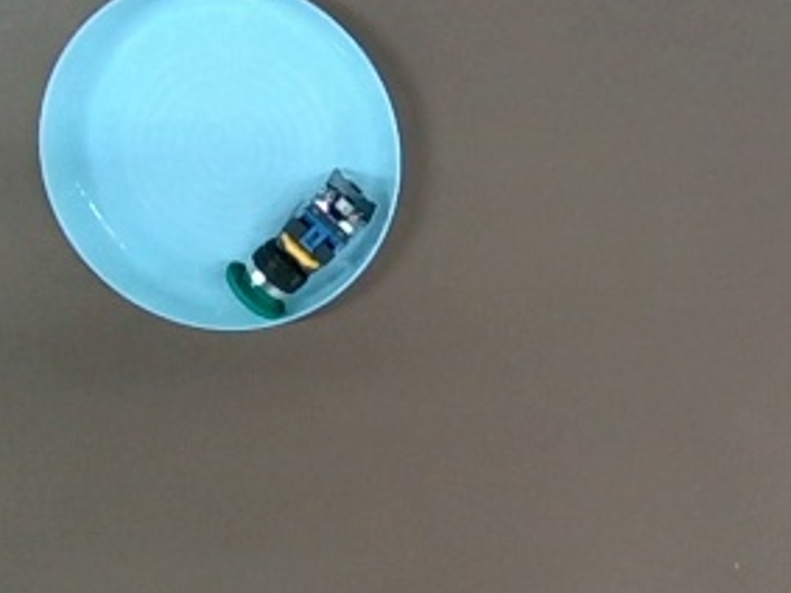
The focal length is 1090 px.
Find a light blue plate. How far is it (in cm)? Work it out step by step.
Position in the image: (211, 99)
Endpoints: (40, 151), (398, 151)
Span in pixels = 398 - 40 = 358 px
Real span ≈ 18.6 cm
Depth = focal length × real span / span in pixels = 1090 × 18.6 / 358 = 56.6 cm
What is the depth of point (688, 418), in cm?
59.8
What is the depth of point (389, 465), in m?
0.609
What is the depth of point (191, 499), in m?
0.617
